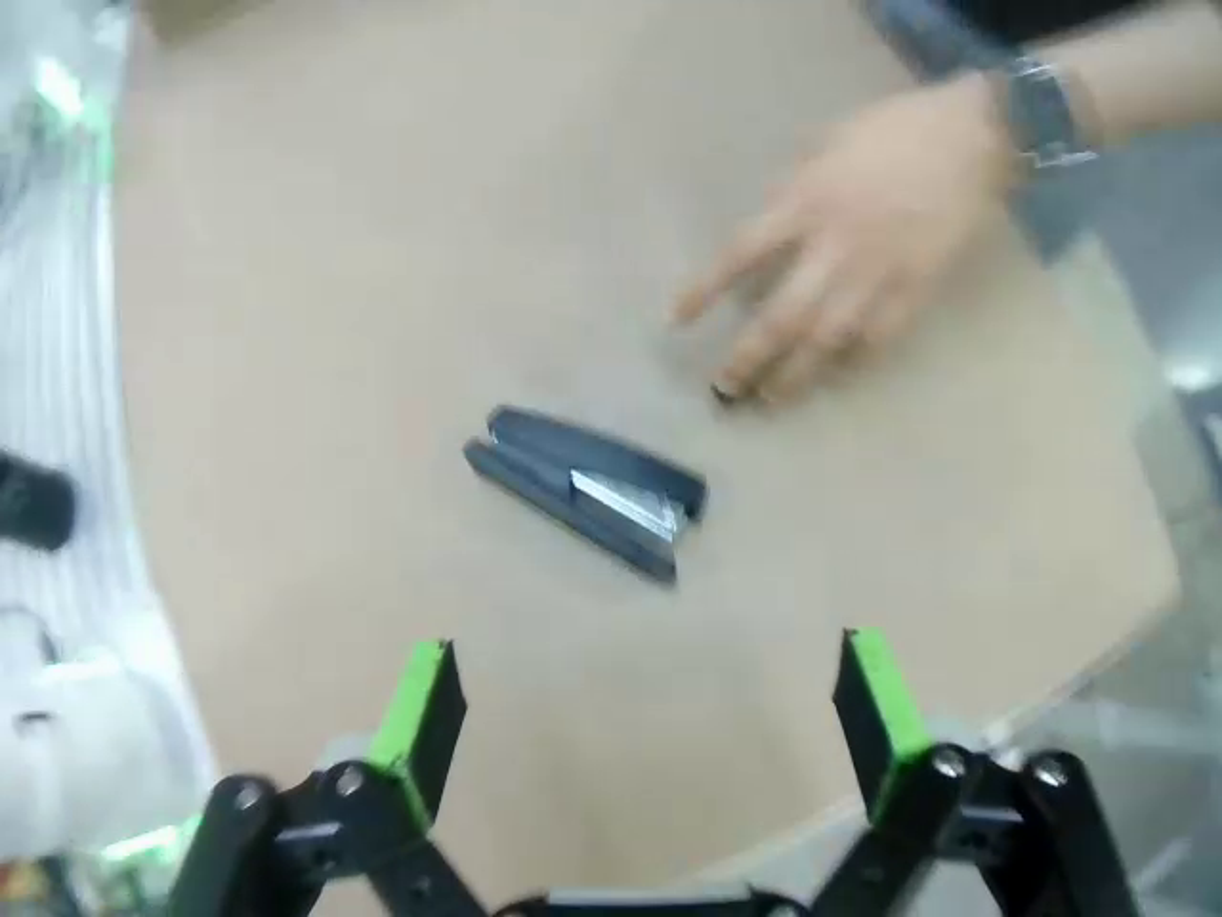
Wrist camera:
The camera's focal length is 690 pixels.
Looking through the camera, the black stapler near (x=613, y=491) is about 33.5 cm away.
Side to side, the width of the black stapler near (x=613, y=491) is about 4.7 cm.
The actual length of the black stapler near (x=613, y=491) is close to 10.6 cm.
